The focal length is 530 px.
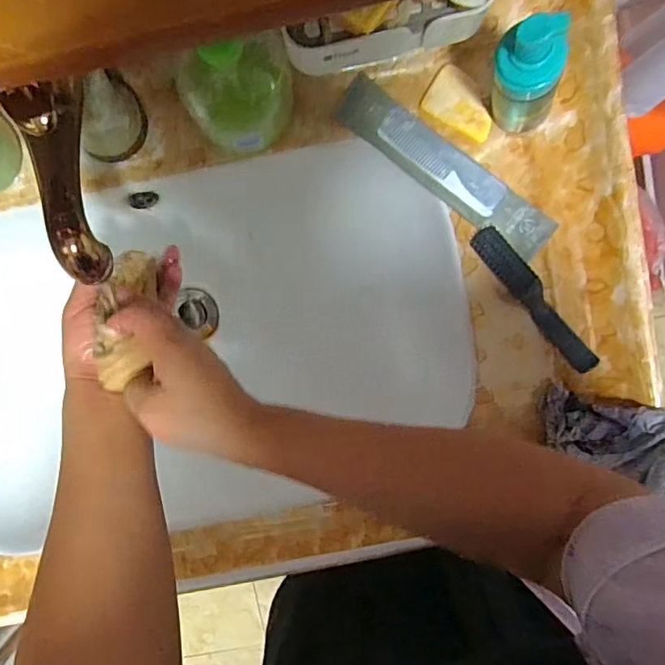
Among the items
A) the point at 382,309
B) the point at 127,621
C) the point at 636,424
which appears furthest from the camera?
the point at 382,309

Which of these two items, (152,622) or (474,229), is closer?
(152,622)

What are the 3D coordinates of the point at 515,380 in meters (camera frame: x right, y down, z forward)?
(0.167, 0.045, 0.498)

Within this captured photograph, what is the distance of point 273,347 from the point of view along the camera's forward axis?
62.3 cm

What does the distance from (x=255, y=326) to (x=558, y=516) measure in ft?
1.33

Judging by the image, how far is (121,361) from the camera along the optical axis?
1.209 ft

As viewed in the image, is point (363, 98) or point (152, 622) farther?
point (363, 98)

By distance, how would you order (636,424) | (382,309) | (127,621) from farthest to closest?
1. (382,309)
2. (636,424)
3. (127,621)

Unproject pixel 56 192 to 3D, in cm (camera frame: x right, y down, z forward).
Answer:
(-16.8, -8.5, 32.1)

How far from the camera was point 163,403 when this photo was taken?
1.095 ft

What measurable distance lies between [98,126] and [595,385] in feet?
1.53

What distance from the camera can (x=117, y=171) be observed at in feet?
1.58

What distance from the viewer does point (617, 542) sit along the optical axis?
25.5cm

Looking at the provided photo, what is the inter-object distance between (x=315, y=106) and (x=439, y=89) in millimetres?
108

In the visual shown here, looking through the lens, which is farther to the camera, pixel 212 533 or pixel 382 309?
pixel 382 309

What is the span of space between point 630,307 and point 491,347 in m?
0.11

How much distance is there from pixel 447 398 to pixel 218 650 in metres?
1.18

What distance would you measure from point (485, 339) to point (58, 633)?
1.329 ft

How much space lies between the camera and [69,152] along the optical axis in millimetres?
328

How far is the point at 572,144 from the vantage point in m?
0.47

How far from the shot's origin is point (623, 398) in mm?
474

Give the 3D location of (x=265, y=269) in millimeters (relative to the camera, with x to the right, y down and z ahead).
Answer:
(-77, -70, 607)

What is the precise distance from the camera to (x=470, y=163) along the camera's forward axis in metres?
0.49
